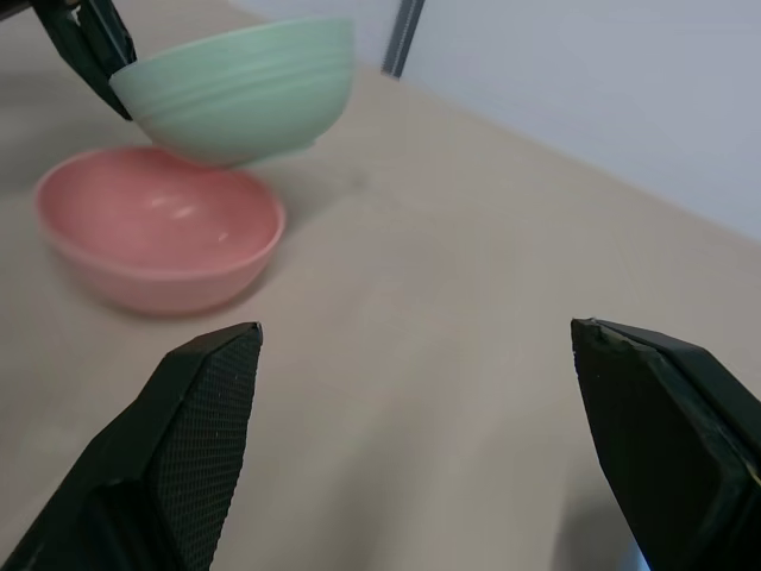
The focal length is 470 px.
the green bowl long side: 12.3 cm
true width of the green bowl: 6.8 cm
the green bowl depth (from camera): 23.3 cm
